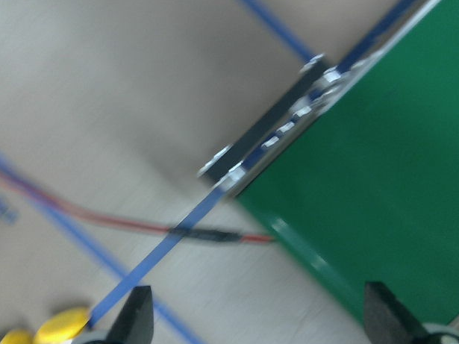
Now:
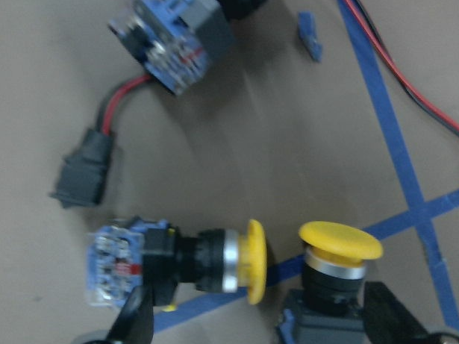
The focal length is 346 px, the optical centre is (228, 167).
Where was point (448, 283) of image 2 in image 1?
[169, 317]
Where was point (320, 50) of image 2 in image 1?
[17, 214]
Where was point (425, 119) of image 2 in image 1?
[103, 224]
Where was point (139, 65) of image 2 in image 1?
out of view
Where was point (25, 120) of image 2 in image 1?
out of view
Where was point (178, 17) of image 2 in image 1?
out of view
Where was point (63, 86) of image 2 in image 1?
out of view
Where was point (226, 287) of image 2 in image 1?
out of view
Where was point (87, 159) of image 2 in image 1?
out of view
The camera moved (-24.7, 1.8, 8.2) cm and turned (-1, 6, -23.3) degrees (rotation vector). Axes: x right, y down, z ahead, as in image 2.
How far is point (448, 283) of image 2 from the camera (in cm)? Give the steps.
Match in image 1: (169, 317)
Lens distortion: small
With the camera's turn undone = (169, 317) rotated by (1, -6, 23.3) degrees = (77, 271)
Parallax in x = 77 - 448 = -371 px
Pixels from centre = 77 - 228 = -151 px
Depth = (focal length * move right - pixels from centre * move ahead) / parallax = (346 * (-24.7) - (-151) * 8.2) / (-371) = (-8546.2 - (-1238.2)) / (-371) = -7308 / (-371) = 19.7 cm
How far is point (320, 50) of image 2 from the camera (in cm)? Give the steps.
Match in image 1: (17, 214)
Lens distortion: small
With the camera's turn undone = (17, 214) rotated by (1, -6, 23.3) degrees = (-36, 110)
Parallax in x = -36 - 320 = -356 px
Pixels from centre = -36 - 228 = -264 px
Depth = (focal length * move right - pixels from centre * move ahead) / parallax = (346 * (-24.7) - (-264) * 8.2) / (-356) = (-8546.2 - (-2164.8)) / (-356) = -6381.4 / (-356) = 17.9 cm
